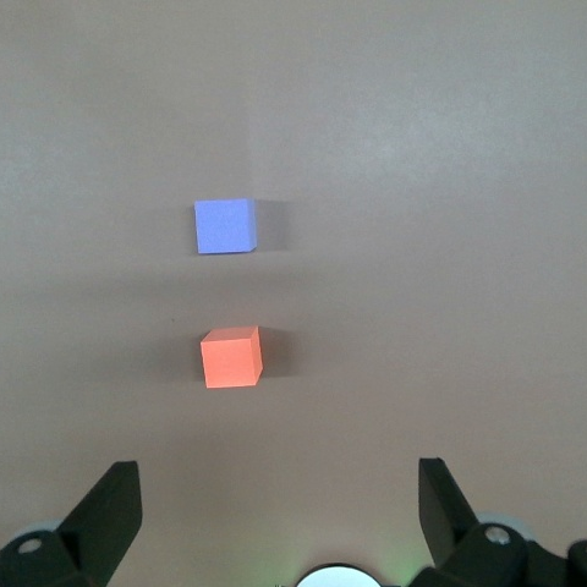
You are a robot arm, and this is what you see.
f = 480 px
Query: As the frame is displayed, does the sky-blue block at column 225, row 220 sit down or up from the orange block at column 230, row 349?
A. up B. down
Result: A
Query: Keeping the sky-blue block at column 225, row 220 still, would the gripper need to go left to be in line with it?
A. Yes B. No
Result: A
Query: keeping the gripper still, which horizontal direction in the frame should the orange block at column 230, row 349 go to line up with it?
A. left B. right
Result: B
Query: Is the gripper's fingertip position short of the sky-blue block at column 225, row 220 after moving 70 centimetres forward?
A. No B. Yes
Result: A
